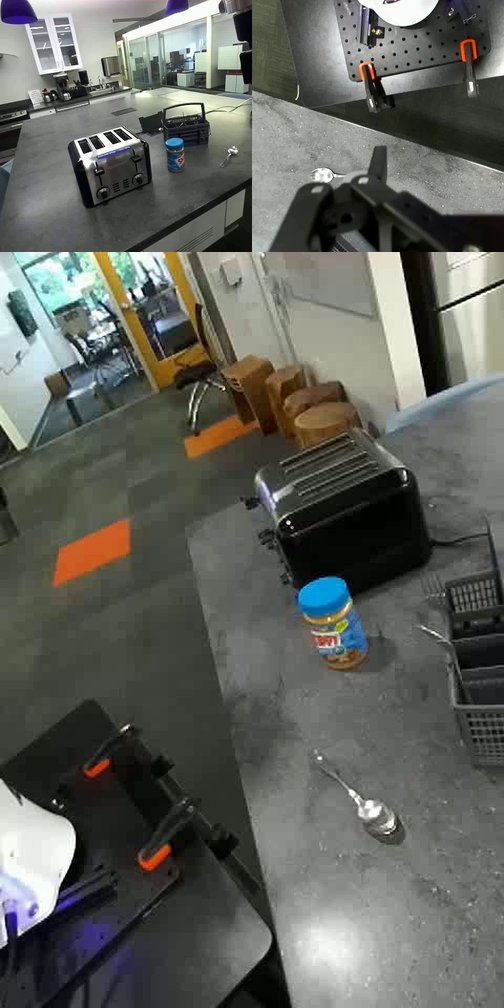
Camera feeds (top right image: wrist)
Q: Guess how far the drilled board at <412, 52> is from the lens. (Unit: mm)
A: Looks like 493 millimeters.
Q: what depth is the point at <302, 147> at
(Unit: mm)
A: About 668 millimeters.
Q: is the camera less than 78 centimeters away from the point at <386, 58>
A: yes
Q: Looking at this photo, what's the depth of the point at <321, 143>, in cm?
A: Around 65 centimeters.
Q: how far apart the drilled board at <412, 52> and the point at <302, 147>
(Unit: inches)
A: About 14 inches, straight-line.
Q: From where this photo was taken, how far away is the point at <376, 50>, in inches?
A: That's 20 inches.
